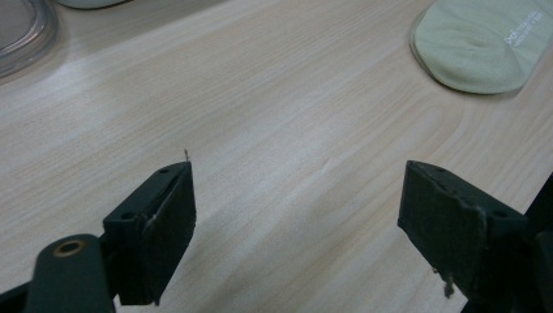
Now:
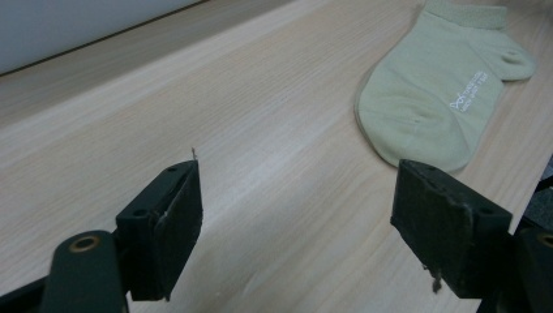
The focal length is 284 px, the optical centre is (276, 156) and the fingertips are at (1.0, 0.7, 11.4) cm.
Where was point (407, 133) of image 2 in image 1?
[463, 56]
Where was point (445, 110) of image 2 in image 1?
[499, 40]
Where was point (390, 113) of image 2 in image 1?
[445, 43]
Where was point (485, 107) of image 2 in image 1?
[539, 42]
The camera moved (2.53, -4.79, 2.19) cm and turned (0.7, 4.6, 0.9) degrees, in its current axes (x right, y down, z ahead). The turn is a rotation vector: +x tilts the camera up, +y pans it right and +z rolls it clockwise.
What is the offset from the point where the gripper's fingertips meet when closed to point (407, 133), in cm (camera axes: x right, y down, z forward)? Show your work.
Same point in image 1: (463, 56)
Lens distortion: small
With the camera's turn undone = (463, 56) rotated by (-0.7, -4.6, -0.9) degrees = (430, 62)
Parallax in y = 62 - 133 = -71 px
Pixels from centre = 62 - 156 = -94 px
Depth = (focal length × move down - pixels from centre × move ahead) / parallax = (284 × (-4.79) - (-94) × 2.19) / (-71) = (-1360.36 - (-205.86)) / (-71) = -1154.5 / (-71) = 16.3 cm
Right of the camera = (x - centre x) × depth / focal length = (407 - 276) × 16.3 / 284 = 7.5 cm
Down from the camera = (y - centre y) × depth / focal length = (133 - 156) × 16.3 / 284 = -1.3 cm
Offset = (right, down, depth) - fingertips = (7.5, -1.3, 16.3) - (1.0, 0.7, 11.4) = (6.5, -2.0, 4.9) cm
If I closed now, would that point be between the fingertips? no
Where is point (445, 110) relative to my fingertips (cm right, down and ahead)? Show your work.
Same point in image 1: (499, 40)
Lens distortion: small
With the camera's turn undone = (499, 40) rotated by (-0.7, -4.6, -0.9) degrees = (462, 47)
Parallax in y = 47 - 110 = -63 px
Pixels from centre = 47 - 156 = -109 px
Depth = (focal length × move down - pixels from centre × move ahead) / parallax = (284 × (-4.79) - (-109) × 2.19) / (-63) = (-1360.36 - (-238.71)) / (-63) = -1121.65 / (-63) = 17.8 cm
Right of the camera = (x - centre x) × depth / focal length = (445 - 276) × 17.8 / 284 = 10.6 cm
Down from the camera = (y - centre y) × depth / focal length = (110 - 156) × 17.8 / 284 = -2.9 cm
Offset = (right, down, depth) - fingertips = (10.6, -2.9, 17.8) - (1.0, 0.7, 11.4) = (9.6, -3.6, 6.4) cm
If I closed now, would that point be between the fingertips? no
